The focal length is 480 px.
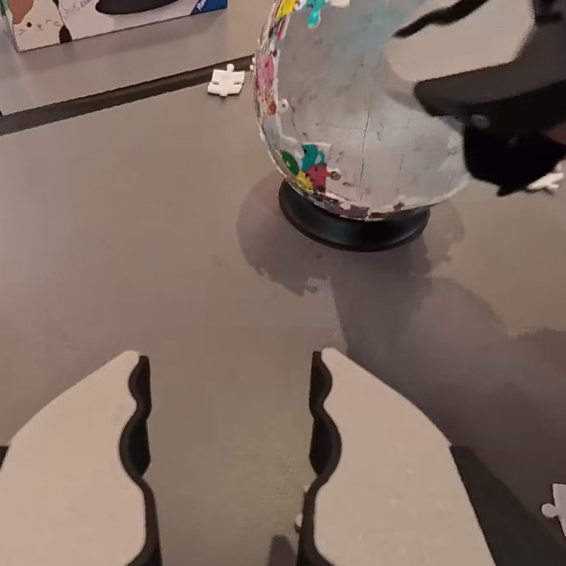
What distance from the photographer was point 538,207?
0.334 metres

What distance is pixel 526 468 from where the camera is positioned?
0.205 metres

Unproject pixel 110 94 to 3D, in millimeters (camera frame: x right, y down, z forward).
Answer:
(-131, -134, 391)

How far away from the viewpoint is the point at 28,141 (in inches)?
13.53

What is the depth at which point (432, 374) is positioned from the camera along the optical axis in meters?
0.237

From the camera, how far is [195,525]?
6.82 inches

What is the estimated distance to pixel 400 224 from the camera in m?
0.301

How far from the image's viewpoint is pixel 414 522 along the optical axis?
72 millimetres

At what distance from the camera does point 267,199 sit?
0.319 m

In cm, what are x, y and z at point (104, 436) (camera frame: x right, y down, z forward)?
(-3.4, 3.0, 8.7)

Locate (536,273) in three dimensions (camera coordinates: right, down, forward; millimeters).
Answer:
(139, -1, 292)

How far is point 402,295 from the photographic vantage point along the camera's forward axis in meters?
0.271
